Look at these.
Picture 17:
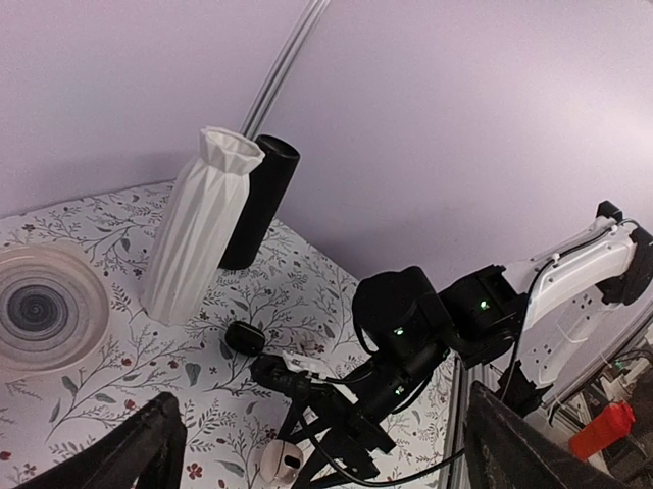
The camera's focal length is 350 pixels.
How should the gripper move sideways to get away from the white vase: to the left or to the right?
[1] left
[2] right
2
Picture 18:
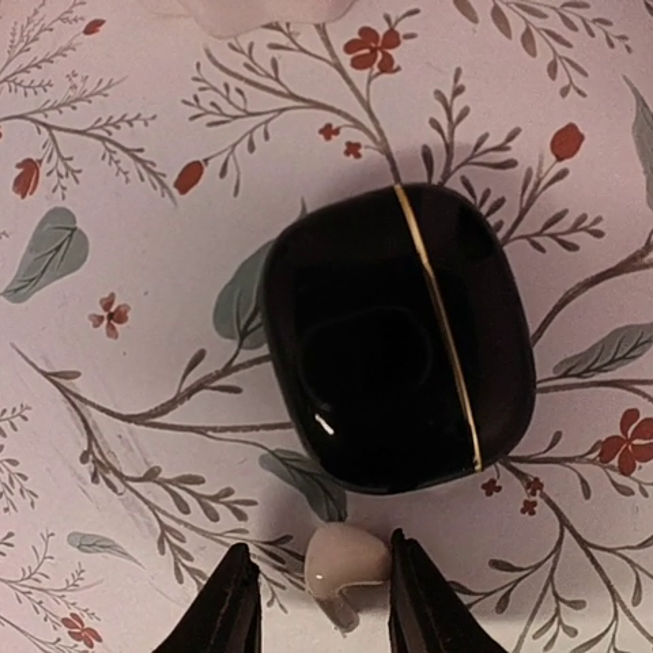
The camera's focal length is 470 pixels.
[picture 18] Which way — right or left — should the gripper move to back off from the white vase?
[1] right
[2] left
1
